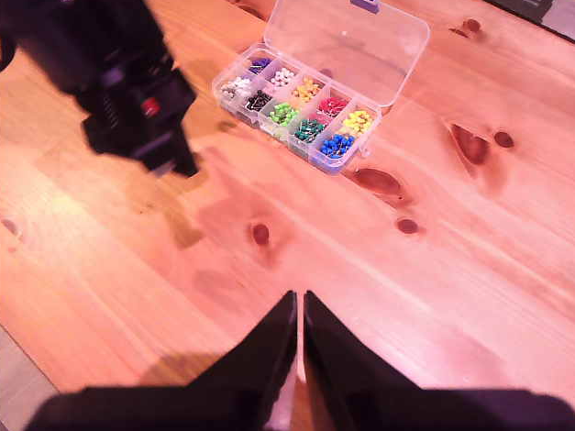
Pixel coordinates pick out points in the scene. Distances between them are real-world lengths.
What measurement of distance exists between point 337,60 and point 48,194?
25.5 cm

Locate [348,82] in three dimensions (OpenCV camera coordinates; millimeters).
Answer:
(52, -112, 350)

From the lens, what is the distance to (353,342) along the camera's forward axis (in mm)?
96

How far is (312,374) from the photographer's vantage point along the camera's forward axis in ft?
0.353

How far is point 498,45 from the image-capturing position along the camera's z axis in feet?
1.193

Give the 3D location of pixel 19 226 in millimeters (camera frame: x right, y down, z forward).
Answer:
(-190, 7, 298)

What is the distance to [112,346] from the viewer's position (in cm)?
25.6

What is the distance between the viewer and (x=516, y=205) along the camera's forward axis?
11.43 inches

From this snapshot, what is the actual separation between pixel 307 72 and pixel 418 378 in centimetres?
24.0

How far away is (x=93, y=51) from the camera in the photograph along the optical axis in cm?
18.1

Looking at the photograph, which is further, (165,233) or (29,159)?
(29,159)

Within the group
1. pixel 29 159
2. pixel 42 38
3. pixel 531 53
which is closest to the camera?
pixel 42 38

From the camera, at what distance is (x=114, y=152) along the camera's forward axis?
0.694ft

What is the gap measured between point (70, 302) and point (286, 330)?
0.220 metres

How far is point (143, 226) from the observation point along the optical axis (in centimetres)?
29.4

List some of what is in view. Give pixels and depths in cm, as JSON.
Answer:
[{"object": "table", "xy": [470, 270], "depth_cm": 27.0}, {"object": "organiser", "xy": [305, 108], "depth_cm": 32.0}]

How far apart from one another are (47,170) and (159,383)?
18.7 centimetres

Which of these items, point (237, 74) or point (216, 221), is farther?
point (237, 74)
